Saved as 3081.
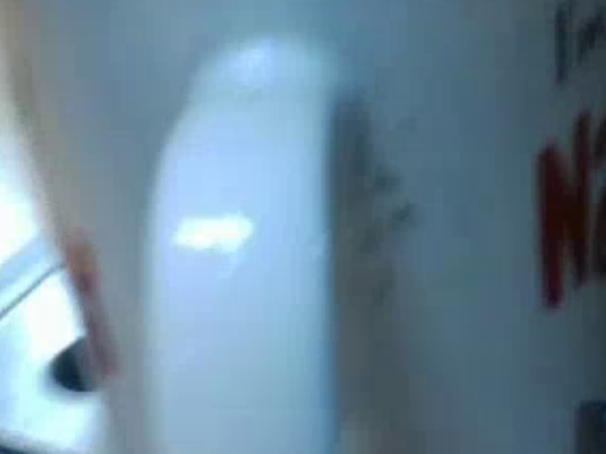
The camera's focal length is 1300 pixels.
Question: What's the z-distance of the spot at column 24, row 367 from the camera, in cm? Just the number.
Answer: 23.7

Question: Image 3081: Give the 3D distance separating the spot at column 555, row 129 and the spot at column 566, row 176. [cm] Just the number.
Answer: 0.7

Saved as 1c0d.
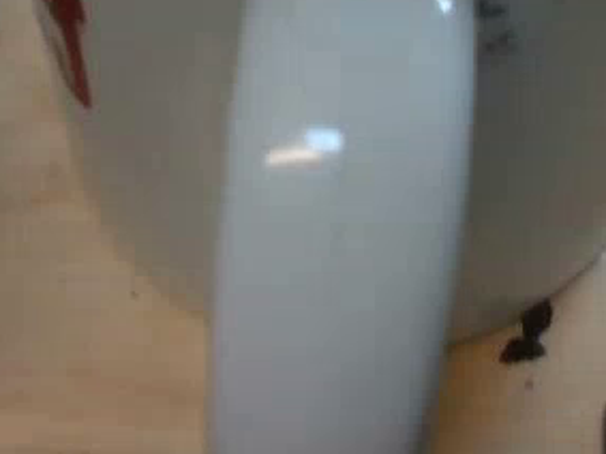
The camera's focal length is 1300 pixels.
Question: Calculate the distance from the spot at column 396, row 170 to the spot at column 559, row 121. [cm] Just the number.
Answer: 4.8

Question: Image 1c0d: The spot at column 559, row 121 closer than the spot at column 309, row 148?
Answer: no

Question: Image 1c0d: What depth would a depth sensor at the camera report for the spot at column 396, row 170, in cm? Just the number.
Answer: 8.7

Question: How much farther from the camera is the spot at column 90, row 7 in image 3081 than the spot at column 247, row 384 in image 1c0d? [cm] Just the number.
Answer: 4.5

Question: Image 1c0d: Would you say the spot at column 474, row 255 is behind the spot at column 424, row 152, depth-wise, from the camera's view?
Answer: yes

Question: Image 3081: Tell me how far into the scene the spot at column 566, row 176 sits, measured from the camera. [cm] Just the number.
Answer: 15.6

